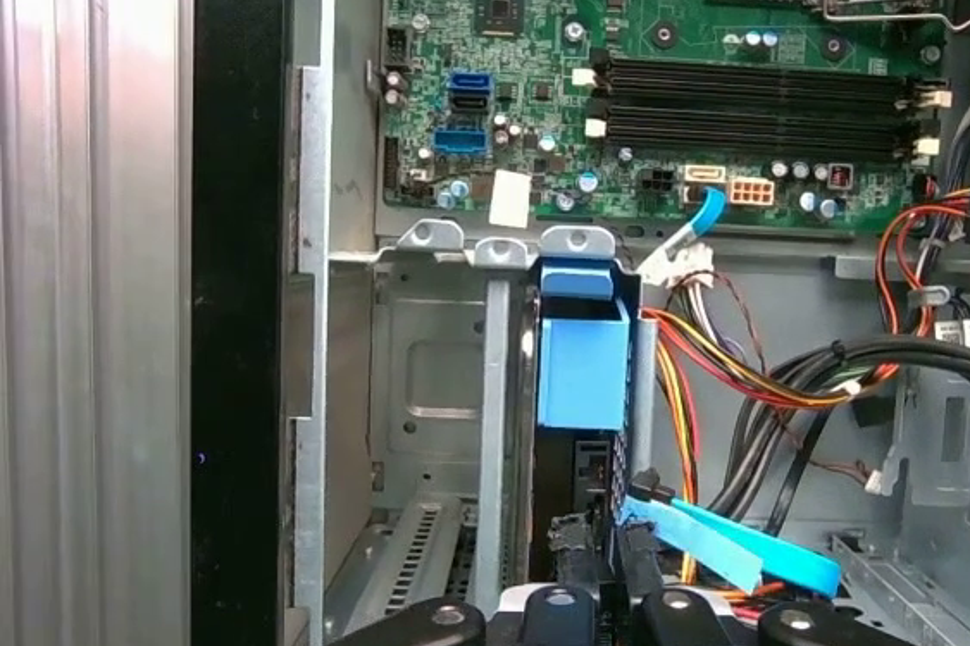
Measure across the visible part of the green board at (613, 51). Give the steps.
Actual size ≈ 23.1 cm
Edge pixels: (407, 51), (936, 51)
Size in the image = 936 - 407 = 529 px
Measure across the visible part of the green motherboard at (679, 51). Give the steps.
Actual size ≈ 24.0 cm
Edge pixels: (387, 39), (938, 62)
Size in the image = √((938 - 387)² + (62 - 39)²) = 551 px
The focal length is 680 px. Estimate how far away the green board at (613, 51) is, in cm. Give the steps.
Depth = focal length × actual size / size in the image = 680 × 23.1 / 529 = 29.7 cm
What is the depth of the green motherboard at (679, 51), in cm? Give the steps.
Depth = focal length × actual size / size in the image = 680 × 24.0 / 551 = 29.6 cm
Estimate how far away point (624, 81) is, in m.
0.290
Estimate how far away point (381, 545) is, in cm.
29.2
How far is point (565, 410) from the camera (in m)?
0.163
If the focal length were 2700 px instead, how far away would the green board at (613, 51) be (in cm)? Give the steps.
Depth = focal length × actual size / size in the image = 2700 × 23.1 / 529 = 117.9 cm
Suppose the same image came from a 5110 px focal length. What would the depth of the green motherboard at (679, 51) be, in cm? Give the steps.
Depth = focal length × actual size / size in the image = 5110 × 24.0 / 551 = 222.6 cm
